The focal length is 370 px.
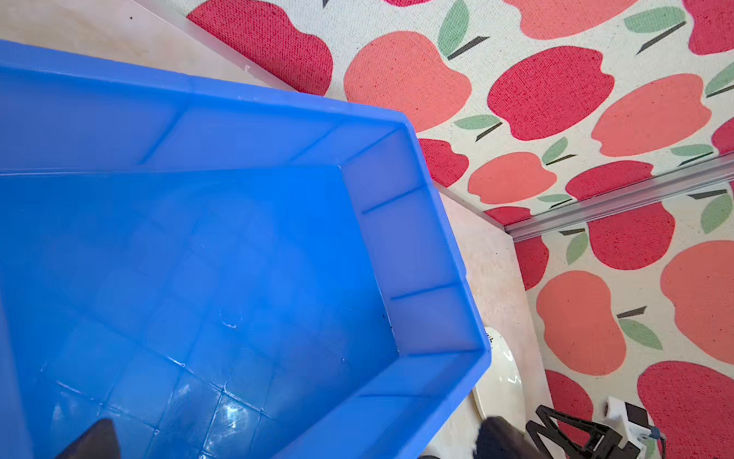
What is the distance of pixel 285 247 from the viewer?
12.88 inches

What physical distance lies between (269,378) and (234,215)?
12.4cm

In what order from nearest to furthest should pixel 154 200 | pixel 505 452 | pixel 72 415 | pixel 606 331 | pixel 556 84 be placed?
1. pixel 505 452
2. pixel 72 415
3. pixel 154 200
4. pixel 556 84
5. pixel 606 331

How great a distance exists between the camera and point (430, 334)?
400 millimetres

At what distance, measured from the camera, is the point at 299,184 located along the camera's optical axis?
1.210 feet

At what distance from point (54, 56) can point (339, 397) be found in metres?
0.30

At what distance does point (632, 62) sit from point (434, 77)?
0.25 m

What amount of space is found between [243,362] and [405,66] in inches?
14.47

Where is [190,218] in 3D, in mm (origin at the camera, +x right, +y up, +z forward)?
(-132, 8, 258)

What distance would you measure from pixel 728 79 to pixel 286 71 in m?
0.59

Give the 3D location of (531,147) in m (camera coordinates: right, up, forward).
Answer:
(0.260, 0.126, 0.662)

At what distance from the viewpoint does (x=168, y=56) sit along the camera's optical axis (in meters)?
0.29

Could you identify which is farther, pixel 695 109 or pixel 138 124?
pixel 695 109

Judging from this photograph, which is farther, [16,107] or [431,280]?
[431,280]

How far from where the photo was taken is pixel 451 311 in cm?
38.6

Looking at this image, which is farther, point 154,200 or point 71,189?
point 154,200

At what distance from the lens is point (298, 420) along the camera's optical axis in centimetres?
28.7

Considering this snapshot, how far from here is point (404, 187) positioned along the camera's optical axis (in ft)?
1.30

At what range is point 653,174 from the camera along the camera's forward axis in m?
0.79

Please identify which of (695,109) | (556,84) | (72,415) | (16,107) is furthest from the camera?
(695,109)

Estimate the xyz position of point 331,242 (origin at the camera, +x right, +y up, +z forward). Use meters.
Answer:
(-0.039, -0.012, 0.383)

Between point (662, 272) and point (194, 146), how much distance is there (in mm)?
835

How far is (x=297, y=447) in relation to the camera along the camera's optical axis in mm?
269
